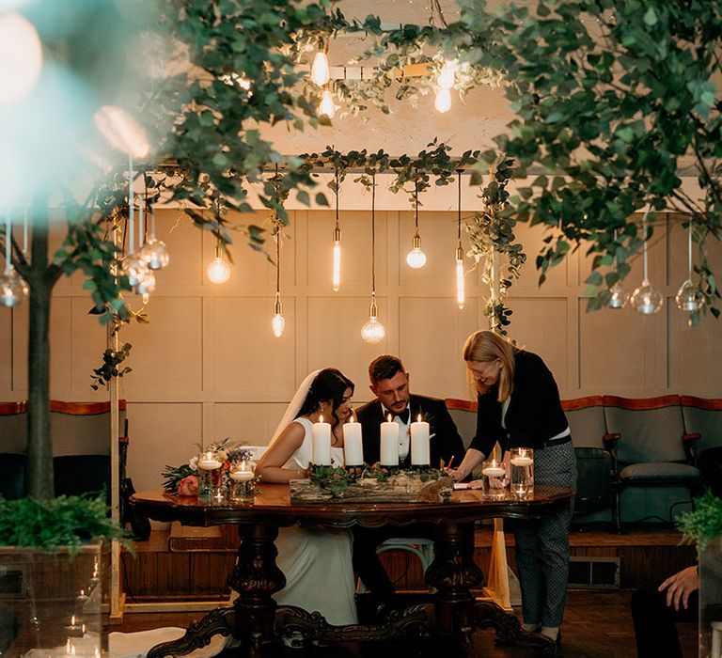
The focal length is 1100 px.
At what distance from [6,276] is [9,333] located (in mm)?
6070

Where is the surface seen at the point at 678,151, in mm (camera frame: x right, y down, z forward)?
(802, -448, 2781)

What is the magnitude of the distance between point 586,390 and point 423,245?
1.77 m

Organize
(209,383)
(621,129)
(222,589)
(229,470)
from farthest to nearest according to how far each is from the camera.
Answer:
(209,383) → (222,589) → (229,470) → (621,129)

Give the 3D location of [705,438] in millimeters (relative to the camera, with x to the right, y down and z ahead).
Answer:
(2670, 849, 8531)

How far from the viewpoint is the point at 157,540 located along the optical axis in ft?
24.0

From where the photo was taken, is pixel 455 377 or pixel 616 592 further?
pixel 455 377

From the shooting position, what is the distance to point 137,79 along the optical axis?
2.94 m

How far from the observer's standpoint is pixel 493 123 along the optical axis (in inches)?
258

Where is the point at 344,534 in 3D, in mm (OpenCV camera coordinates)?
(-81, 1009, 5406)

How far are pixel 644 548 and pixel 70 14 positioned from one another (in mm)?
5400

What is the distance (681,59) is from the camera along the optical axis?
2.63 metres

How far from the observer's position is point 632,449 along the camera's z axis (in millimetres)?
8398

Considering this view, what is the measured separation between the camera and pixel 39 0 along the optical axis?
9.46 ft

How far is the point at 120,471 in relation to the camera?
24.7 feet

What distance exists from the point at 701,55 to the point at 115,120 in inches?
59.5

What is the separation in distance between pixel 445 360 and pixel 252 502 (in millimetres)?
4337

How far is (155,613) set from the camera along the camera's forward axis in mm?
6344

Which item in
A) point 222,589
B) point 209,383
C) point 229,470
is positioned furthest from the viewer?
point 209,383

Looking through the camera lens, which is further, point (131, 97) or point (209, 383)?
point (209, 383)

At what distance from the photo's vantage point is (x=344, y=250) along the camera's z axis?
29.1ft

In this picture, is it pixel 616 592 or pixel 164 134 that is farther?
pixel 616 592

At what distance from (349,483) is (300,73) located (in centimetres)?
250
